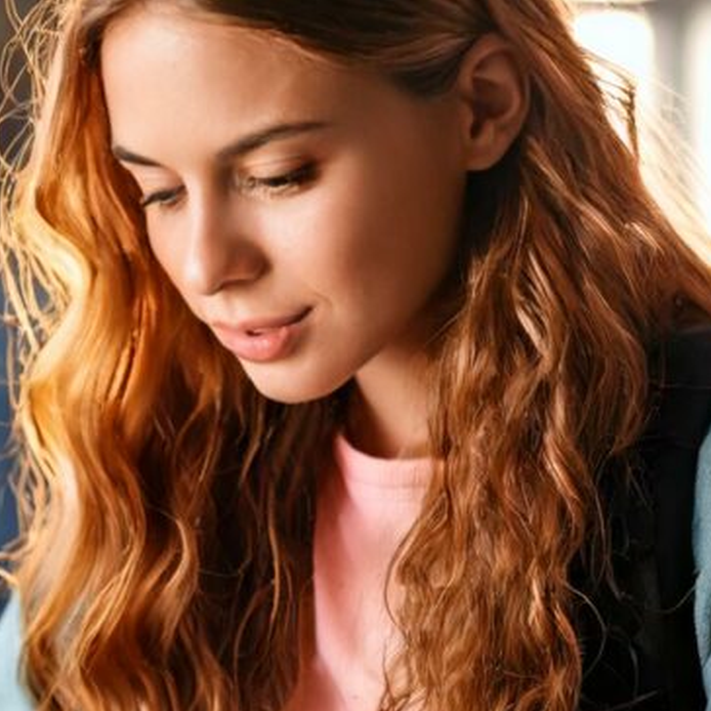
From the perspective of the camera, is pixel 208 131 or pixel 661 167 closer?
pixel 208 131

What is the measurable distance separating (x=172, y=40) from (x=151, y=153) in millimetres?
59

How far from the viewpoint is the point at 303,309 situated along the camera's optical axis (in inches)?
43.8

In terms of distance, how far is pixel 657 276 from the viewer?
3.95ft

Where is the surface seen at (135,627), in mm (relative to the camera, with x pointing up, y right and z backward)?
(-158, -127, -1227)

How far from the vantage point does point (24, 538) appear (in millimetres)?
1372

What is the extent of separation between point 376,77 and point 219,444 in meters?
0.28

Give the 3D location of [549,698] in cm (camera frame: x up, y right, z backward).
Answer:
(-17, 9, -103)

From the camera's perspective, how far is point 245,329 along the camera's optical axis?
44.3 inches

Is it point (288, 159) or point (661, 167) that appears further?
point (661, 167)

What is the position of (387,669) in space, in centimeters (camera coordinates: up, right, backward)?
(-17, 2, -115)

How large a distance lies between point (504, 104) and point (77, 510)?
1.17 ft

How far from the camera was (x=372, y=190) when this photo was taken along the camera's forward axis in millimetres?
1107

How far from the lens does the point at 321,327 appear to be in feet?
3.66

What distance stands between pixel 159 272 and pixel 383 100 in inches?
9.3

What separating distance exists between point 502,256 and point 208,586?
0.27 metres

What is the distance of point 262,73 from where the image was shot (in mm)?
1080

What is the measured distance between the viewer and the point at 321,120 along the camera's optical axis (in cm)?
109

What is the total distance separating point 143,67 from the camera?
1116mm

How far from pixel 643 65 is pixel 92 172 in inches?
169
